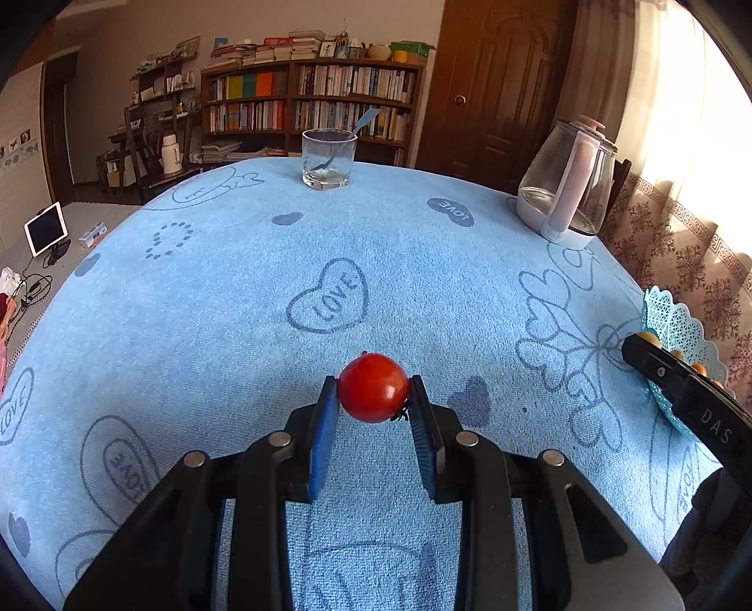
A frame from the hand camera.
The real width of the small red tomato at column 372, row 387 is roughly 28 mm.
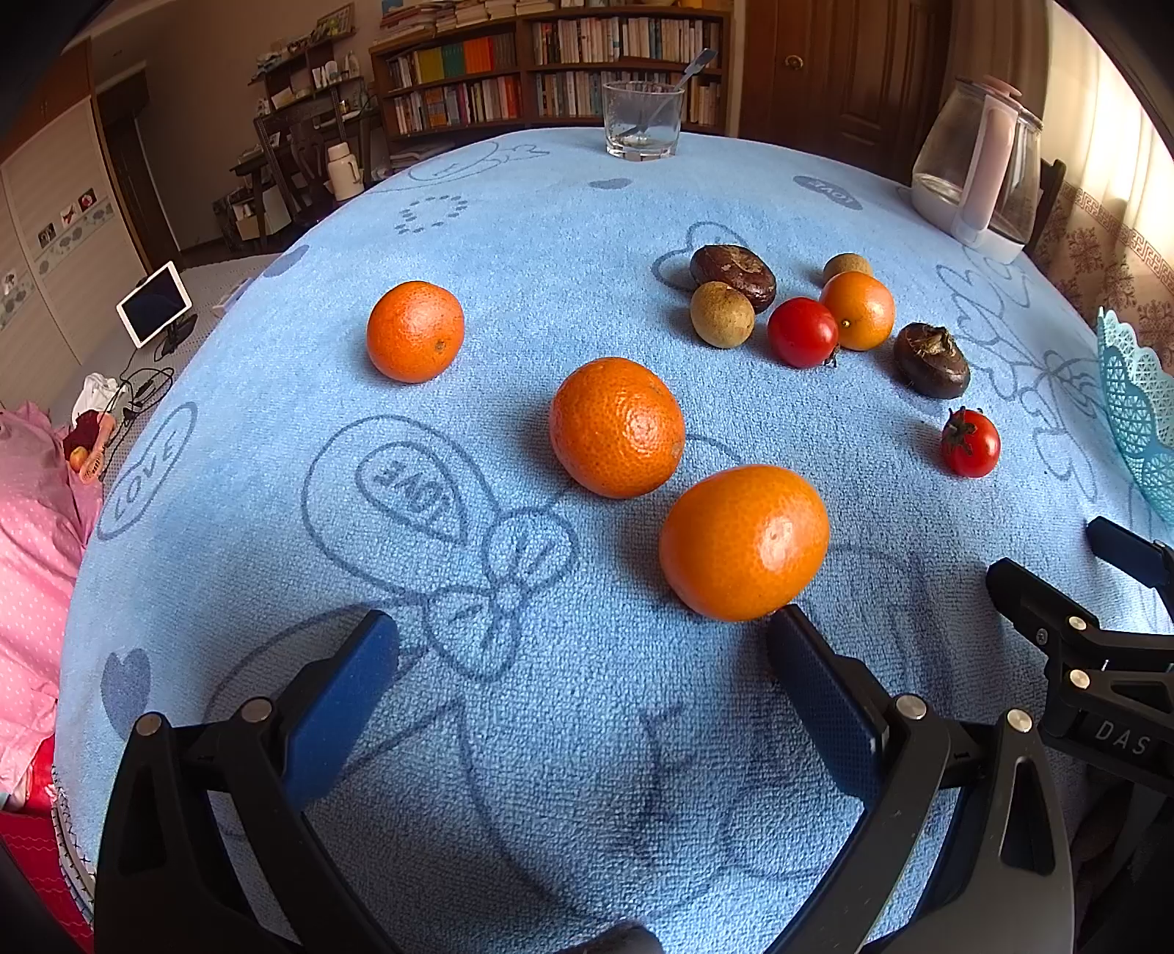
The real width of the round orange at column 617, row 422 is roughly 35 mm.
